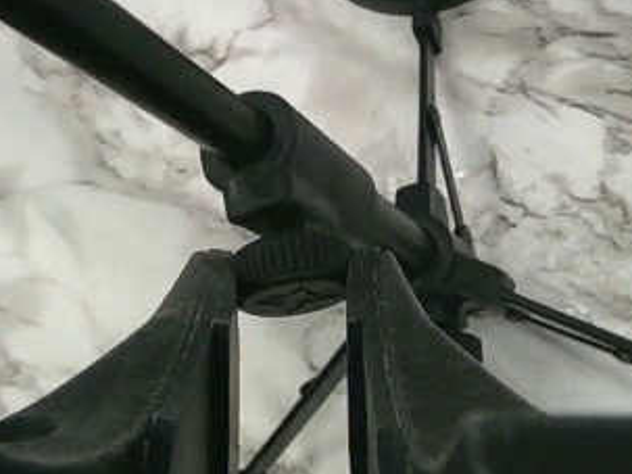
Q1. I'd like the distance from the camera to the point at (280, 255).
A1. about 141 millimeters

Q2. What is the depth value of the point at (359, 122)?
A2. about 315 millimeters

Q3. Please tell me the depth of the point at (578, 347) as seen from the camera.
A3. about 260 millimeters

